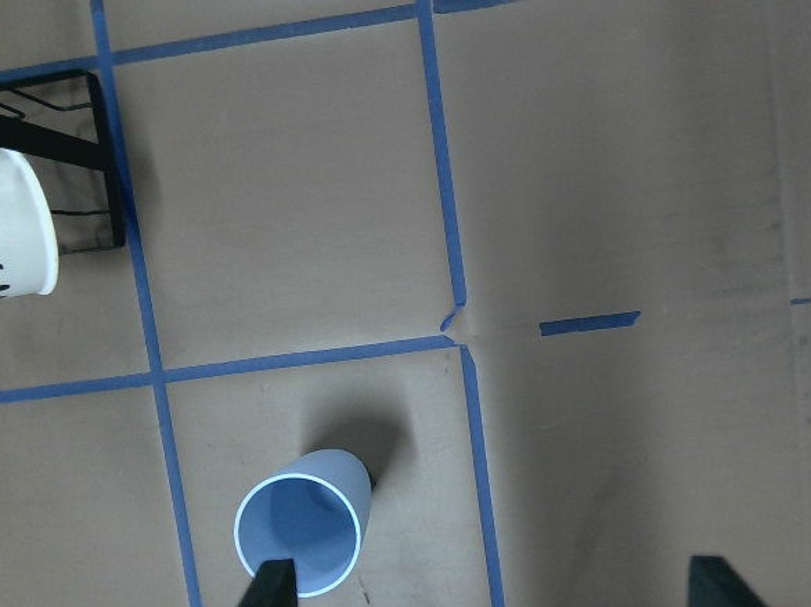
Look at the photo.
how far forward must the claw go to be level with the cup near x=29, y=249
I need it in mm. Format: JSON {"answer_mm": 226}
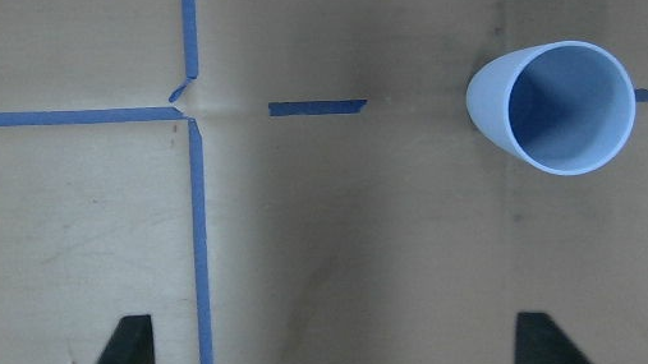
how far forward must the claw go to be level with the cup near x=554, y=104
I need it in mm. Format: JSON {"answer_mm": 273}
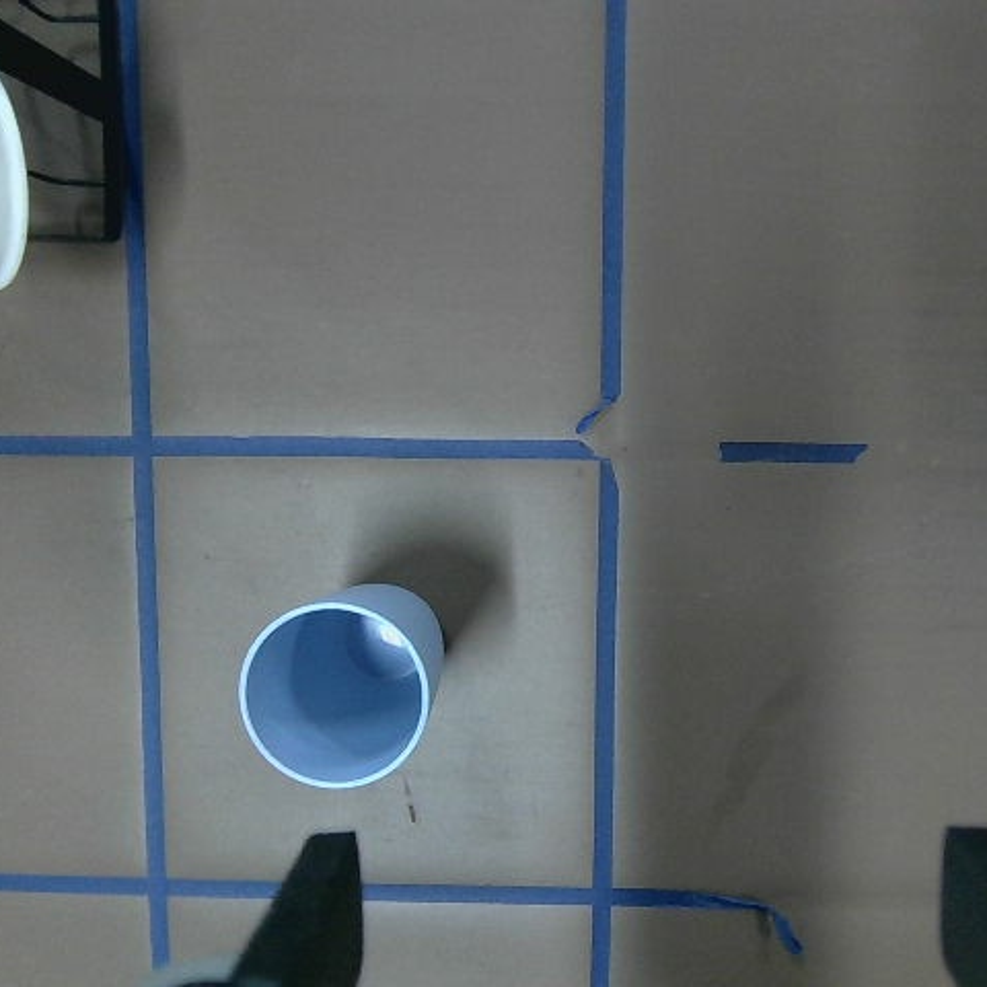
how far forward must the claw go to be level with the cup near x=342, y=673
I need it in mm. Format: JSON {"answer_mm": 319}
